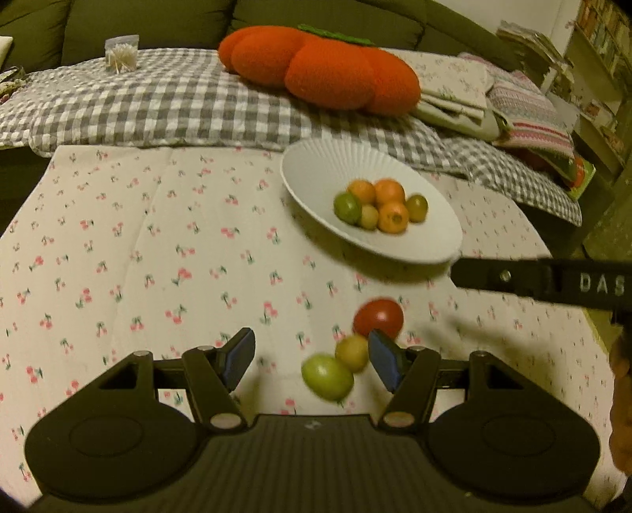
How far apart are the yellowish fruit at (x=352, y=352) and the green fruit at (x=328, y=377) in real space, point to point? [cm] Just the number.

2.8

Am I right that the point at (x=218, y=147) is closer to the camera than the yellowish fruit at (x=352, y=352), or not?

no

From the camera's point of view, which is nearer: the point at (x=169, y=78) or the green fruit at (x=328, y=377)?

green fruit at (x=328, y=377)

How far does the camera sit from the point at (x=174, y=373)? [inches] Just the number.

3.5

